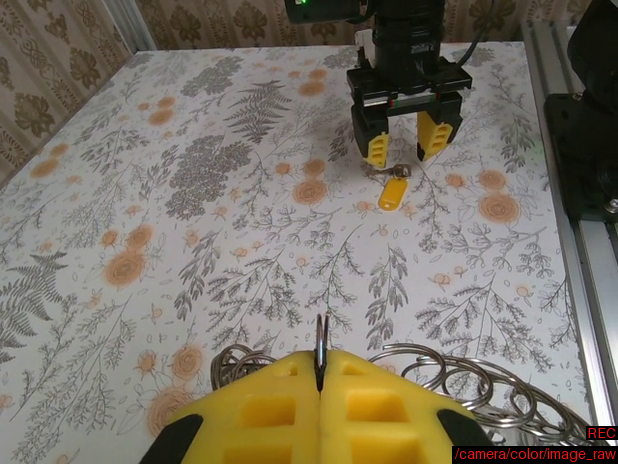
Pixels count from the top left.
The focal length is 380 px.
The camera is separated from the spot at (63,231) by 17.9 inches.
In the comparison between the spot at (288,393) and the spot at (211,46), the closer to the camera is the spot at (288,393).
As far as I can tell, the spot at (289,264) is 14.9 inches from the camera.
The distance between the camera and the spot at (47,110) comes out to 24.7 inches.
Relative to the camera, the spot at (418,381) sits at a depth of 11.5 inches.
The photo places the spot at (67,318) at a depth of 14.8 inches.
